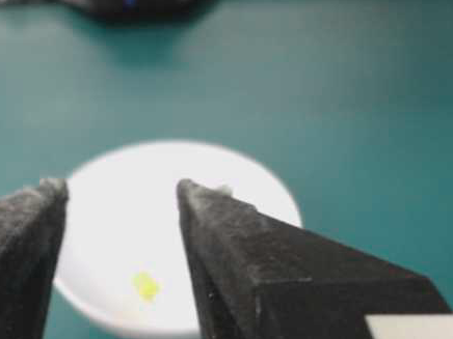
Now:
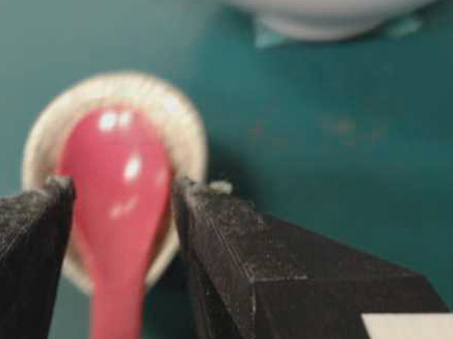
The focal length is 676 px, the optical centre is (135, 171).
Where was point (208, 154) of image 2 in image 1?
out of view
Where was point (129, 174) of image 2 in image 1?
out of view
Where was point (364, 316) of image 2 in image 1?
on the gripper
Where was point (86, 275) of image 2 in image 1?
out of view
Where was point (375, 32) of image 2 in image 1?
out of view
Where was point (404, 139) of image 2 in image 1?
out of view
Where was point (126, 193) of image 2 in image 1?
out of view
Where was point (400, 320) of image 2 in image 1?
on the gripper
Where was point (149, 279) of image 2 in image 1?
out of view
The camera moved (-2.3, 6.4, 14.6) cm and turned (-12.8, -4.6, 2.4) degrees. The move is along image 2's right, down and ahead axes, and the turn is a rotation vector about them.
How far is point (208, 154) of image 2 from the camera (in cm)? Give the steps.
In image 1: out of view, so can't triangulate
Depth ≈ 25.2 cm
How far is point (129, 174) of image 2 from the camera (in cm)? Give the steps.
In image 1: out of view, so can't triangulate
Depth ≈ 22.7 cm
